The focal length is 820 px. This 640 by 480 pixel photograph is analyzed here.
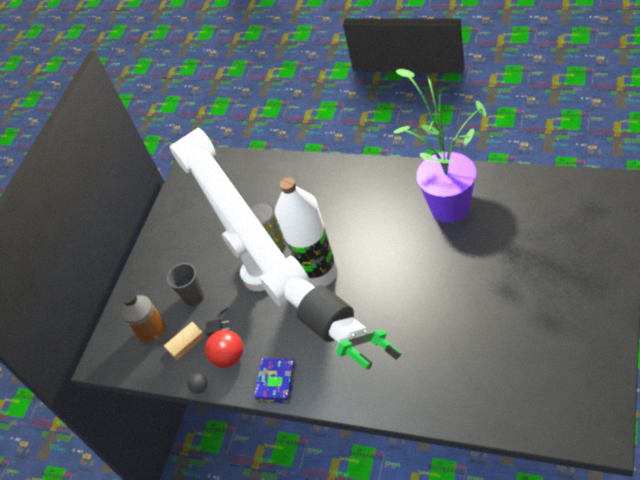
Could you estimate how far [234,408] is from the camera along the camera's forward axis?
67.23 inches

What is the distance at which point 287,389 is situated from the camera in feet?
5.467

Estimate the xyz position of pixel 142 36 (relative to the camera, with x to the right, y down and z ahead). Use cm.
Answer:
(-86.1, -98.7, 396.5)

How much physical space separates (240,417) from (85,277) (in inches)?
31.33

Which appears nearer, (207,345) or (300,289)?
(300,289)

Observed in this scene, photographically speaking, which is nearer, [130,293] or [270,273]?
[270,273]

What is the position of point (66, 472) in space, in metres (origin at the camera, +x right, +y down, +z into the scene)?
(-0.810, 0.743, 2.613)

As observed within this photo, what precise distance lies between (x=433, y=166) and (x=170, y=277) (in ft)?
2.102

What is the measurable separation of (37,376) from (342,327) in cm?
89.6

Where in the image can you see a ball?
(197,383)

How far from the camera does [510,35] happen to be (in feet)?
11.288

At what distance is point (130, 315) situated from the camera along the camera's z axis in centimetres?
175.3

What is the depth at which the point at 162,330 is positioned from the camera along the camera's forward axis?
1827 mm

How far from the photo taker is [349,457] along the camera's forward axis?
8.046ft

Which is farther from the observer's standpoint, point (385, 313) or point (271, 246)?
point (385, 313)

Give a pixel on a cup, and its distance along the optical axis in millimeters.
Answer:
[186, 283], 1885 millimeters

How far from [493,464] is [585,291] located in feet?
2.788

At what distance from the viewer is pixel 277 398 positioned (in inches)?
65.52

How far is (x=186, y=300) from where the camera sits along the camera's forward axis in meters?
1.856
